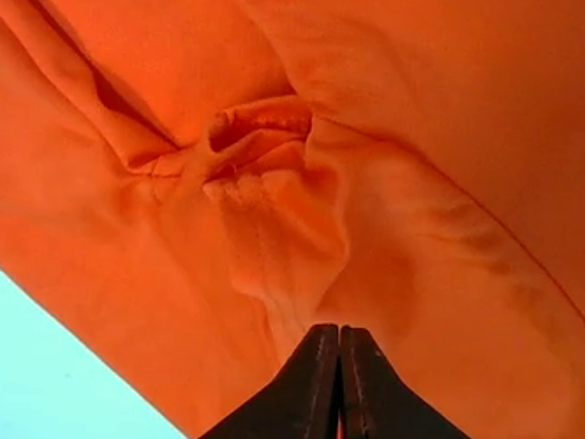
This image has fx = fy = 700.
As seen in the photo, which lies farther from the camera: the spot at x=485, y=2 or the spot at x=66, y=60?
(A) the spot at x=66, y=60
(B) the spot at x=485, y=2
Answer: (A) the spot at x=66, y=60
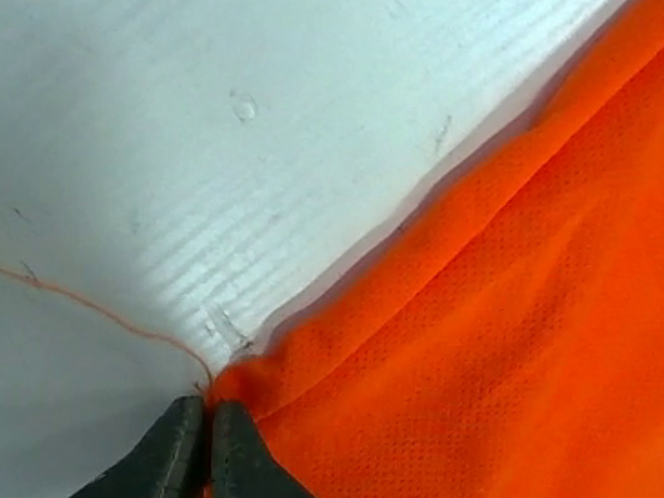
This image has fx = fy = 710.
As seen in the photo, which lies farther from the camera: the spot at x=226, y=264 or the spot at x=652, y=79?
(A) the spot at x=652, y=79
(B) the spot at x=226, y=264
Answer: (A) the spot at x=652, y=79
